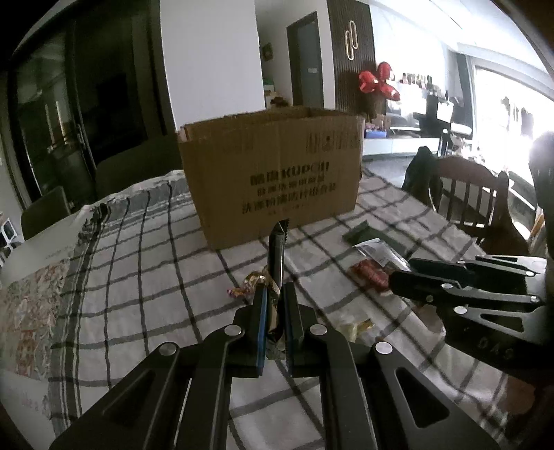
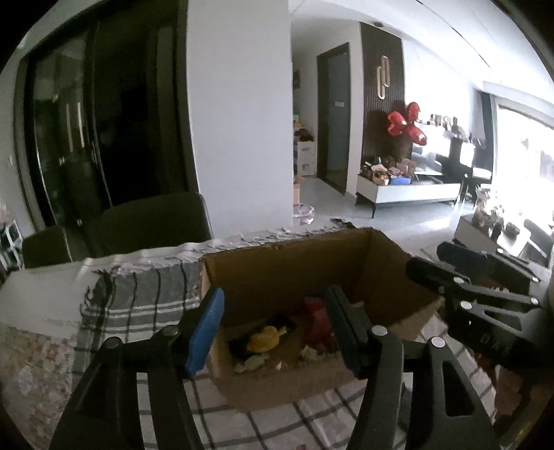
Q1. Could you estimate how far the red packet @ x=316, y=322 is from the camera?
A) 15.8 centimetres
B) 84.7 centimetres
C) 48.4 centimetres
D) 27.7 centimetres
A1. D

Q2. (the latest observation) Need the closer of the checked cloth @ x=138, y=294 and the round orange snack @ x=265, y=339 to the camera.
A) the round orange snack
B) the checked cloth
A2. A

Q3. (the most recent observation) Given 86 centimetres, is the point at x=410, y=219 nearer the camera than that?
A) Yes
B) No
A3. B

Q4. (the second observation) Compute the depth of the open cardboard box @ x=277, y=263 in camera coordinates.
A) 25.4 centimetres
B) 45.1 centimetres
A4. A

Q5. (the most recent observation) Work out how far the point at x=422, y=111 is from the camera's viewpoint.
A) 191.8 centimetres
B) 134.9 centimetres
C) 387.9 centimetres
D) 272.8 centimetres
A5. A

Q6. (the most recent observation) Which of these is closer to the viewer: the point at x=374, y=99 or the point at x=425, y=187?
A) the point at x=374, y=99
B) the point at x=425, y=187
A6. A

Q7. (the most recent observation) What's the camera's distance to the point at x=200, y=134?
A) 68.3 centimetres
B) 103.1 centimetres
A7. B

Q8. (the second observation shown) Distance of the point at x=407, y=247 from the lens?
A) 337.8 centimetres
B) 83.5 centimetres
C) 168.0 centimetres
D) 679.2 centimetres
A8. C

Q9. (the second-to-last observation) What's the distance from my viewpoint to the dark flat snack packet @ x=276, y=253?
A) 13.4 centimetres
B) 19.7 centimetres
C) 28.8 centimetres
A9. A

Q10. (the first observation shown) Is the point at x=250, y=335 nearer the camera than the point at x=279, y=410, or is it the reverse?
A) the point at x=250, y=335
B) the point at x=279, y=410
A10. A

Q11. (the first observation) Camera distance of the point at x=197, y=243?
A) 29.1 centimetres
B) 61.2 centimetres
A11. A

